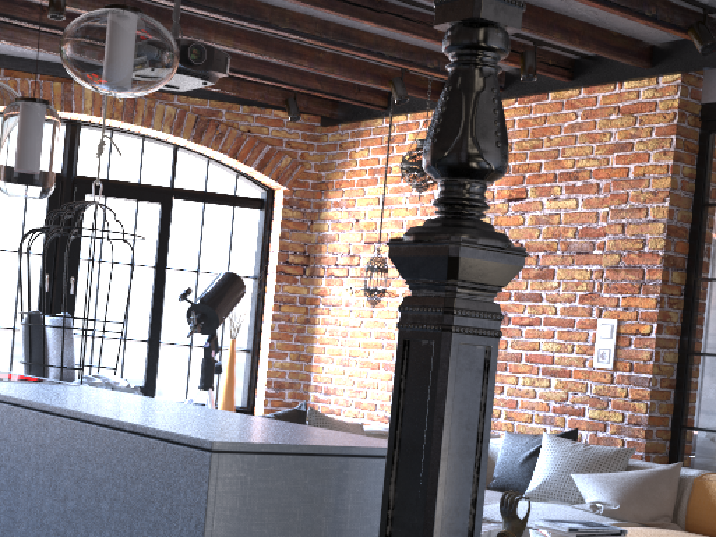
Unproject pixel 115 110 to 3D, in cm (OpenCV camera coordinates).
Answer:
(-160, -104, 814)

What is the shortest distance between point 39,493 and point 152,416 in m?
0.35

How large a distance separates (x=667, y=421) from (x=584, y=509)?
1.02m

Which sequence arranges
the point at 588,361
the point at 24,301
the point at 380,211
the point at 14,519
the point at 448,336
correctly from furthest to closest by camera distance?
the point at 24,301 → the point at 380,211 → the point at 588,361 → the point at 14,519 → the point at 448,336

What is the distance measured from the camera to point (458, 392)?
2.35 m

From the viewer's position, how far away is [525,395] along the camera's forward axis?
273 inches

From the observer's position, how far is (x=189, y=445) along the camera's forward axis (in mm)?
2467

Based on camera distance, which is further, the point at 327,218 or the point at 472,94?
the point at 327,218

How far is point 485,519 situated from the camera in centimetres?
549

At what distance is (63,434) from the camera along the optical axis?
9.49 feet

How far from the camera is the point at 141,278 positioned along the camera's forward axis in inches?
1793

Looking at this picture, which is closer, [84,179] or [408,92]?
[408,92]

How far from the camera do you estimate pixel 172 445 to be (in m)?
2.50

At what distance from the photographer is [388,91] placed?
319 inches

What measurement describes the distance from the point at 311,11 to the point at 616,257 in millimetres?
2011

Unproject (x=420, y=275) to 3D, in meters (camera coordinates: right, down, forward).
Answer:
(0.12, 0.01, 2.39)

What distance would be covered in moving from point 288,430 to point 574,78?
174 inches

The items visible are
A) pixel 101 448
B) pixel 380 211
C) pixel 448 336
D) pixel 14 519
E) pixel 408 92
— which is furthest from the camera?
pixel 380 211

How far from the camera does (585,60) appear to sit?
6834 millimetres

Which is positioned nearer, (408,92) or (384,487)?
(384,487)

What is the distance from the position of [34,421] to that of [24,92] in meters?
5.29

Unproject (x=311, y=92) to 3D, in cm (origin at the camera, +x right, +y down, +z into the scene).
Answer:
(-29, -108, 773)

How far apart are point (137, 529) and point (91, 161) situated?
4401 centimetres
